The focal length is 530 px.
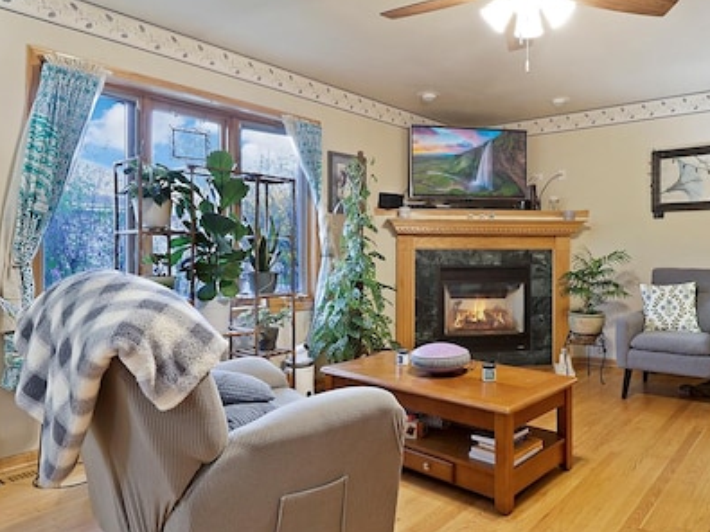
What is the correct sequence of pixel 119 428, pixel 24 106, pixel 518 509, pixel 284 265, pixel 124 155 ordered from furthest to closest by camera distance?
1. pixel 284 265
2. pixel 124 155
3. pixel 24 106
4. pixel 518 509
5. pixel 119 428

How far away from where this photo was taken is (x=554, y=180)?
4962 mm

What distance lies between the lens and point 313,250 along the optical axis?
4344 mm

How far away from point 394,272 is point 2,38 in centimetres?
306

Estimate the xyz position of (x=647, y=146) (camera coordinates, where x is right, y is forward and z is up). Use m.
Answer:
(2.58, 4.31, 1.06)

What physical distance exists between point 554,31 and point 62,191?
2859mm

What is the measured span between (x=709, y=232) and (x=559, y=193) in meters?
1.39

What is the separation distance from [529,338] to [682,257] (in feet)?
4.91

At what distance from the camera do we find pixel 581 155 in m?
4.76

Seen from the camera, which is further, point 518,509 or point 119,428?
point 518,509

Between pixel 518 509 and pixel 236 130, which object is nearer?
pixel 518 509

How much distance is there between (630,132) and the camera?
4425 millimetres

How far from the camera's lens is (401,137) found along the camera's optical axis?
16.4 feet

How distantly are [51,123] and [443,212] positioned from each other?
2957mm

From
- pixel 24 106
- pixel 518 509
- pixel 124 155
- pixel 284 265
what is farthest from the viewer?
pixel 284 265

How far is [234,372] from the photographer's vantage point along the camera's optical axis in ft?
7.65

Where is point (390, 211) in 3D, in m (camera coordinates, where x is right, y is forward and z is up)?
(0.34, 4.75, 0.49)

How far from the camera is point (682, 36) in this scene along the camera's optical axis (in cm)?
295

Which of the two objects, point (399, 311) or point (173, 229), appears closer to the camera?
point (173, 229)

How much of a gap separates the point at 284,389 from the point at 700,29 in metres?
3.08

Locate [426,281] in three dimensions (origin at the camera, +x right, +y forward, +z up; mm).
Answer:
(668, 4759, -134)

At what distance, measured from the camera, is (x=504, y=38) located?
320 cm

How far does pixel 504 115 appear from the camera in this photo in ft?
16.5
